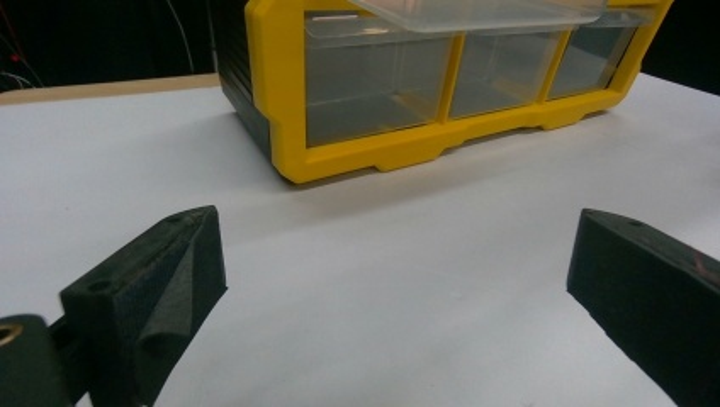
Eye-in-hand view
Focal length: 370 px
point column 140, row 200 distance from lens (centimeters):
22.4
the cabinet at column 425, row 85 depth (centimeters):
26.5
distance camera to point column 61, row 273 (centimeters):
17.5
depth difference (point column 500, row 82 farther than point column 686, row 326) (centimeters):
23.7
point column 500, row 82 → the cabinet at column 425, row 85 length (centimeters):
8.0
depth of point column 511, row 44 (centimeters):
28.7
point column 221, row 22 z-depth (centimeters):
25.2
